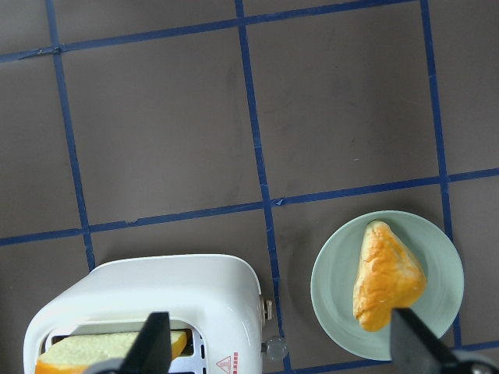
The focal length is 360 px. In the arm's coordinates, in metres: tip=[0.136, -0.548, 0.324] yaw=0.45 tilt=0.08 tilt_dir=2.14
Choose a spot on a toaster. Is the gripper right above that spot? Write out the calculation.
Toaster: pixel (155, 291)
Where the gripper would land: (263, 226)
Gap right in the image ≈ -0.108 m
Gap up in the image ≈ -0.044 m
Image right, in the arm's axes = (cos(yaw), sin(yaw)) = (cos(0.45), sin(0.45)) = (0.900, 0.435)
Image up, in the arm's axes = (-sin(yaw), cos(yaw)) = (-0.435, 0.900)
Move = gap right × image right + gap up × image up = -0.108 × (0.900, 0.435) + (-0.044) × (-0.435, 0.900) = (-0.078, -0.087) m
New position = tip + move = (0.136, -0.548) + (-0.078, -0.087) = (0.058, -0.635) m
Distance to move = √((-0.078)² + (-0.087)²) = 0.117 m
Lined up (within 0.02 m)? 0.117 ≥ 0.02, so no
